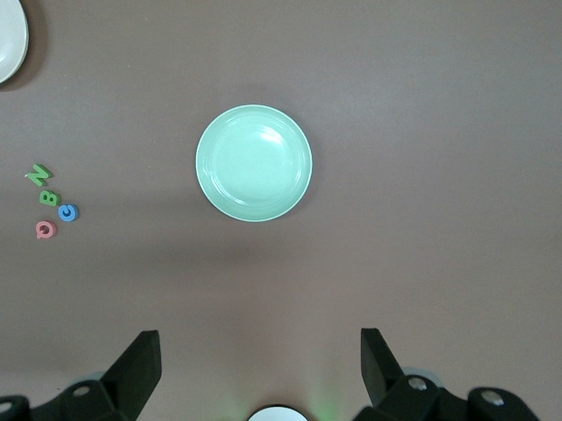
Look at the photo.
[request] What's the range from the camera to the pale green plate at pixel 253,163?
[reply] It's roughly 599 mm from the lens.
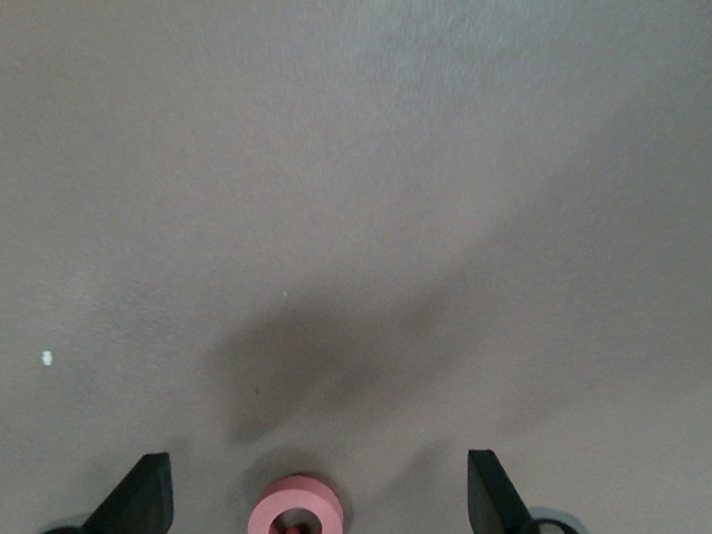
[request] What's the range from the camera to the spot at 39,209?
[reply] It's roughly 162 mm from the lens.
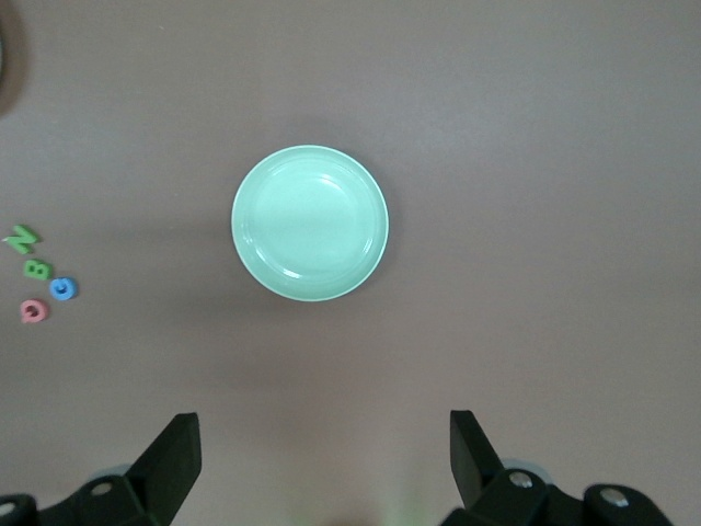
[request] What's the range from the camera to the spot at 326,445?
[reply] It's roughly 638 mm from the lens.
